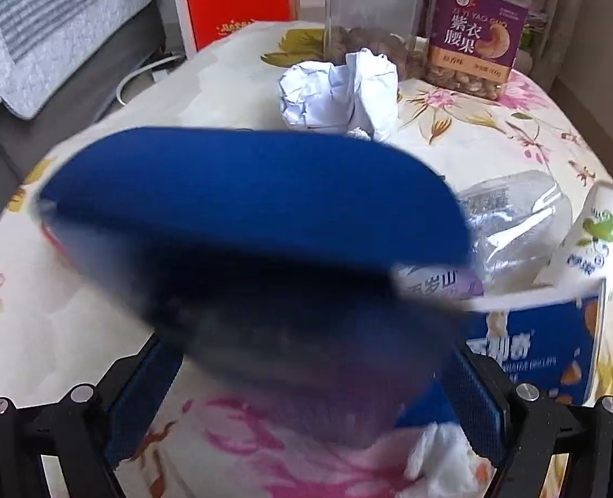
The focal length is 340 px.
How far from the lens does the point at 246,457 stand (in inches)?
5.24

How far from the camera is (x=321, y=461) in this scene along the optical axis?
0.435 feet

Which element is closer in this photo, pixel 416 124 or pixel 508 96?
pixel 416 124

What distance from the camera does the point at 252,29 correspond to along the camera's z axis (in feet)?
1.319

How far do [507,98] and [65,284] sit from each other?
1.450 ft

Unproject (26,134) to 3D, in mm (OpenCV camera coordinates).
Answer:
(-535, -211, 442)

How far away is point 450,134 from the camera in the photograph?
0.255 m

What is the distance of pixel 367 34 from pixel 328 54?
4.8 centimetres

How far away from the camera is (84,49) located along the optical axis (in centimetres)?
53.5

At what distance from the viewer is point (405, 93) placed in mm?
288

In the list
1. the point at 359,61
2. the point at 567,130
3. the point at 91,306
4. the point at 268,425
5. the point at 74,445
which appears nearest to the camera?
the point at 74,445

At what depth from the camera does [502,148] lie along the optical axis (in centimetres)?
24.5

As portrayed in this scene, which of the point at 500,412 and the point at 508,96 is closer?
the point at 500,412

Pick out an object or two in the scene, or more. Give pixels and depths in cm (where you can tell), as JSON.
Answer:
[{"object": "crumpled paper ball", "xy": [339, 92], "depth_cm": 23.2}, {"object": "paper cup", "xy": [600, 245]}, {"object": "grey sofa", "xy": [13, 38]}, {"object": "crushed clear bottle", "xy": [513, 212]}, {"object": "open blue box", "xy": [258, 201]}, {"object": "white tissue", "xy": [443, 468], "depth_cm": 10.4}]

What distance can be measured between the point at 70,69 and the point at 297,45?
1.790ft

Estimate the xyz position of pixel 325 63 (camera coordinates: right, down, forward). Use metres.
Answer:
(0.016, -0.149, 0.240)

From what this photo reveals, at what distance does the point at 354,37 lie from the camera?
273 millimetres

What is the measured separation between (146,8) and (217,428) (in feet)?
3.733
